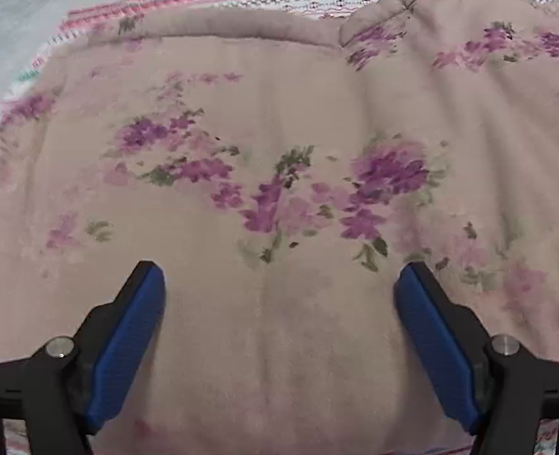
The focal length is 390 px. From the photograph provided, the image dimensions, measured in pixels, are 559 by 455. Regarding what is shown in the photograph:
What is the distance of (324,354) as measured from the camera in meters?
0.116

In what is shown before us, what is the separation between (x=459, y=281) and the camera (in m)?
0.120

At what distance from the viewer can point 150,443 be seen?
114 millimetres

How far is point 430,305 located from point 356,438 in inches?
1.98

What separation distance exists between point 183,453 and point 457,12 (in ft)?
0.940

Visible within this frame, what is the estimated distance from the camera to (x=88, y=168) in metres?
0.183

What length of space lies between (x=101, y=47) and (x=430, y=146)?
10.09 inches

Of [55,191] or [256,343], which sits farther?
[55,191]

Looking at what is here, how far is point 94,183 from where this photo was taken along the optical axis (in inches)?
6.92

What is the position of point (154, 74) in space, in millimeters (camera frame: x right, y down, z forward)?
(-82, -98, 229)

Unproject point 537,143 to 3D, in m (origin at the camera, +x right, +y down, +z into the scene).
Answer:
(0.117, -0.034, 0.144)

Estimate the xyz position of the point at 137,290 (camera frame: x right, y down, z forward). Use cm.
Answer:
(-3.8, 1.8, 10.0)

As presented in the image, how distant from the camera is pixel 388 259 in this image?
0.433ft

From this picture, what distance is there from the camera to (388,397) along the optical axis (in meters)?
0.107

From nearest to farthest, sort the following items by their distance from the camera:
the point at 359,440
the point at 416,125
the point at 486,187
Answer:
1. the point at 359,440
2. the point at 486,187
3. the point at 416,125

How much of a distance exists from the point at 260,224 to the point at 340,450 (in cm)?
9.0

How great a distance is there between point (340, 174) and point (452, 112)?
66mm

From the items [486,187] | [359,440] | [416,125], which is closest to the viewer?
[359,440]

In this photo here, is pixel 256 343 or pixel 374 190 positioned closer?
pixel 256 343

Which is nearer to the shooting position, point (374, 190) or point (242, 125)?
point (374, 190)

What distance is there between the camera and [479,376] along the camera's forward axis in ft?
0.226

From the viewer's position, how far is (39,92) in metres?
0.238

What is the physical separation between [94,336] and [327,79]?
193mm
